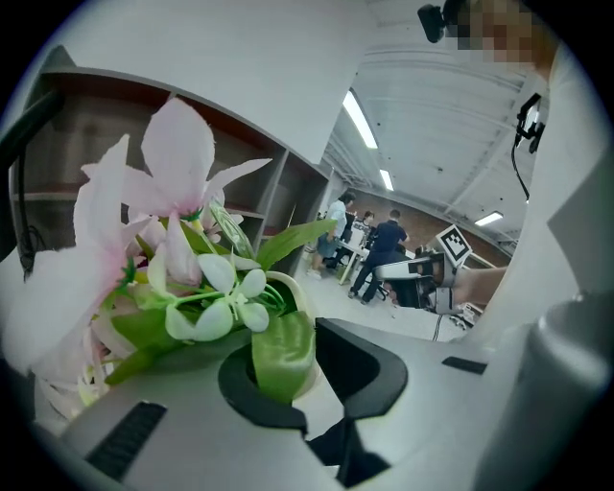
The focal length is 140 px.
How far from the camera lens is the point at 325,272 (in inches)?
118.39

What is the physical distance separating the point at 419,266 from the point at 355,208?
529.1 cm

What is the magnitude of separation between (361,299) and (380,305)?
403mm

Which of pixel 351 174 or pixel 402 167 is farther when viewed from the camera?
pixel 351 174

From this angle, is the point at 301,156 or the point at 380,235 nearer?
the point at 301,156

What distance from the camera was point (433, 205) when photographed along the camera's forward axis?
3594mm

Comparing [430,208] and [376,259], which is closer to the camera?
[376,259]

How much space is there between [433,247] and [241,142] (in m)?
0.573

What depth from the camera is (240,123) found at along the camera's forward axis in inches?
10.09

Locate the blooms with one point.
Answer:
[177,164]

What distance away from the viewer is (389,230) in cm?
197.1

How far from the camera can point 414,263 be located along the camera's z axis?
0.686 ft

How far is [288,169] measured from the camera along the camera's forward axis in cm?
55.7

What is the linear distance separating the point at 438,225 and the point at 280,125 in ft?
17.080

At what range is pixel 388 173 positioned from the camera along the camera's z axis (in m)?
2.818

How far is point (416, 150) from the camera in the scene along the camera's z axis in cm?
200.9

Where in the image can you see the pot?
(295, 292)

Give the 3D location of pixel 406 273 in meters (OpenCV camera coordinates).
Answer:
(0.167, 0.047, 0.214)

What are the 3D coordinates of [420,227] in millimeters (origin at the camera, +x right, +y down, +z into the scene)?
(3605, -580, 3887)
